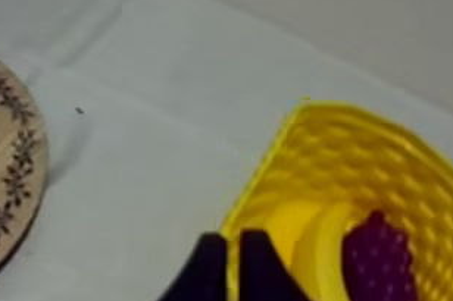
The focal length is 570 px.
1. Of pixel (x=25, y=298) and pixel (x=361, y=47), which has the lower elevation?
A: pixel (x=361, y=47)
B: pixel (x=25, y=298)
B
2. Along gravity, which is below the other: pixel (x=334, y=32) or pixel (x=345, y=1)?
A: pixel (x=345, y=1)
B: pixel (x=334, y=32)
B
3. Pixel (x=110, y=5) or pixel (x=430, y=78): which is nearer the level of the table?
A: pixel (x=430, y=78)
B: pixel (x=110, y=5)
B
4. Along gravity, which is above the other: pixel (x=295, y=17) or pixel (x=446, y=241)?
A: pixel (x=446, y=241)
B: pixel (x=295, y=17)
A
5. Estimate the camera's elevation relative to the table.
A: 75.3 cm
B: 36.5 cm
B
